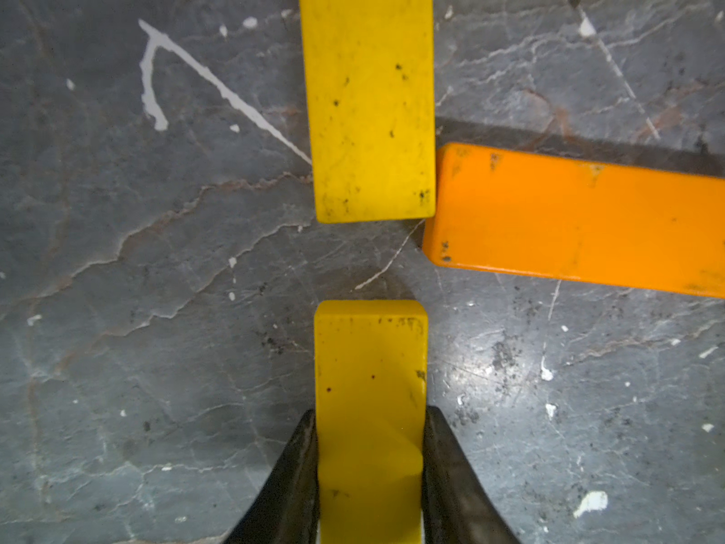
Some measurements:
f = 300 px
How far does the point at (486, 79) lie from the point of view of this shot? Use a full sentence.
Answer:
Measured from the camera, the point at (486, 79) is 7.9 centimetres away.
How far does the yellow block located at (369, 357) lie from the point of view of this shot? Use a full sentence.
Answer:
Measured from the camera, the yellow block located at (369, 357) is 7.4 centimetres away.
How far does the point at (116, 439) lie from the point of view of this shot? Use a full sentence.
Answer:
Measured from the camera, the point at (116, 439) is 10.2 centimetres away.
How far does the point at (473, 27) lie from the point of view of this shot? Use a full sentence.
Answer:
Measured from the camera, the point at (473, 27) is 7.7 centimetres away.
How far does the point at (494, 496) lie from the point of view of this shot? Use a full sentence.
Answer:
Measured from the camera, the point at (494, 496) is 10.5 centimetres away.
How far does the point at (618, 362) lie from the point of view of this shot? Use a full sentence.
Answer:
Measured from the camera, the point at (618, 362) is 9.5 centimetres away.
